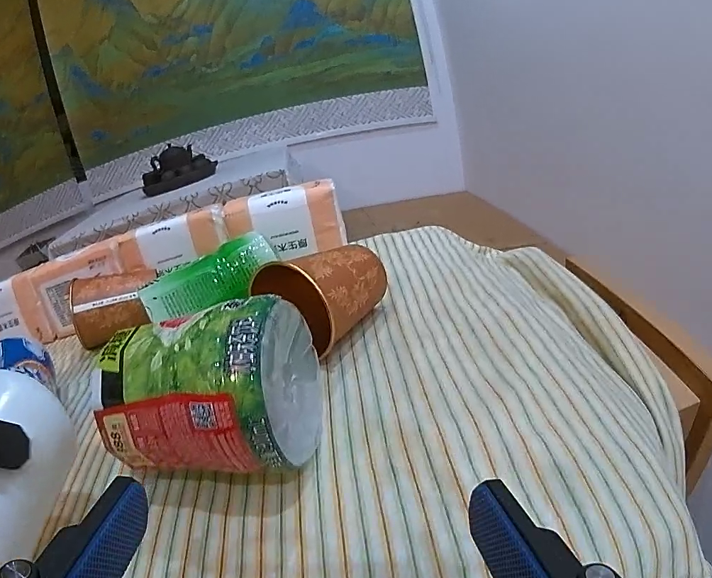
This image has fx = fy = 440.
Give me the depth of the spot at (630,248). (in feet) About 2.8 feet.
Which of these is closer to the viewer: the spot at (624,71) or the spot at (364,154)? The spot at (624,71) is nearer.
How much distance separates the camera from the spot at (150,56) in feet? 4.7 feet or so.
camera to the spot at (417,555) distance pls
(in feet) Depth: 0.5 feet.
How far does the spot at (270,27) lie from the point of view of this shot in feet? Its depth is about 4.9 feet.
Let me know the depth of the spot at (108,112). (in feet) Estimated at 4.9 feet.
